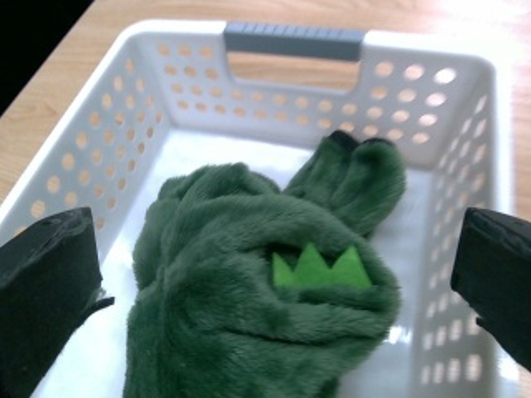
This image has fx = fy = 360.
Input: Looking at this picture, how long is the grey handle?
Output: 7.6 centimeters
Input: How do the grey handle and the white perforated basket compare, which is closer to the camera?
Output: the grey handle
